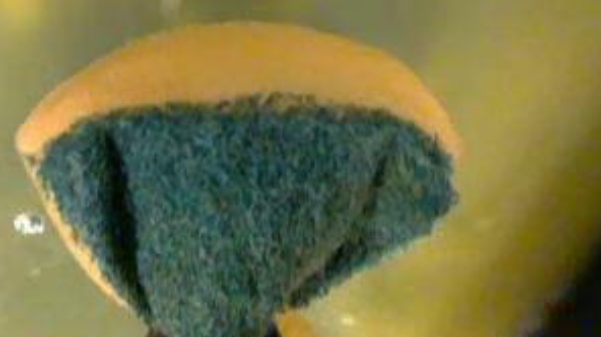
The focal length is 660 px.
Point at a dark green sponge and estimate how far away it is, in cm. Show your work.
Position in the image: (234, 199)
Endpoints: (113, 287), (337, 106)
Size in the image = sqrt((337 - 113)^2 + (287 - 106)^2) = 288 px
Real size ≈ 3.4 cm
Depth = focal length * real size / size in the image = 660 * 3.4 / 288 = 7.8 cm
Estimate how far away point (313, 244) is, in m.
0.074
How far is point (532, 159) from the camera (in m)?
0.159
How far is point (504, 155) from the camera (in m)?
0.159
